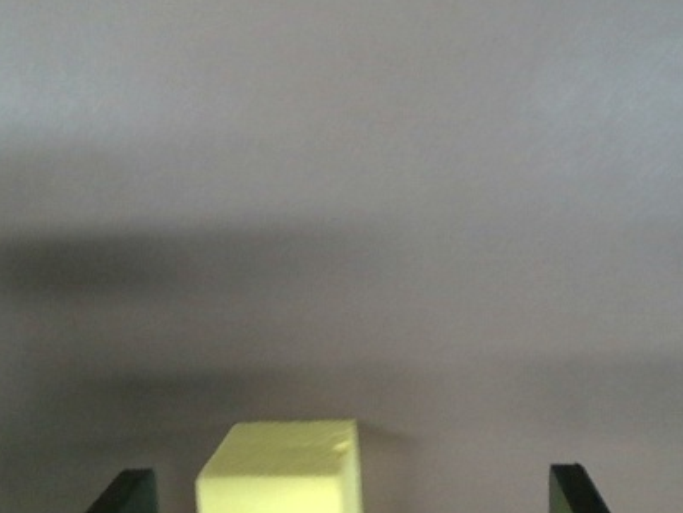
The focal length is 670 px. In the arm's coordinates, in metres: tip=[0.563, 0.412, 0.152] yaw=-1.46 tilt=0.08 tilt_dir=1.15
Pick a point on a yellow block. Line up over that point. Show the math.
Yellow block: pixel (280, 486)
Going straight down, the gripper lands at: (396, 333)
Error right in the image ≈ -0.043 m
Error up in the image ≈ -0.048 m
Image right, in the arm's axes = (cos(yaw), sin(yaw)) = (cos(-1.46), sin(-1.46)) = (0.111, -0.994)
Image up, in the arm's axes = (-sin(yaw), cos(yaw)) = (0.994, 0.111)
Move = error right · image right + error up · image up = -0.043 · (0.111, -0.994) + (-0.048) · (0.994, 0.111) = (-0.052, 0.037) m
Target = tip + move = (0.563, 0.412) + (-0.052, 0.037) = (0.511, 0.449) m
Distance to move = √((-0.052)² + 0.037²) = 0.064 m
Lined up before moving (within 0.02 m)? 0.064 ≥ 0.02, so no
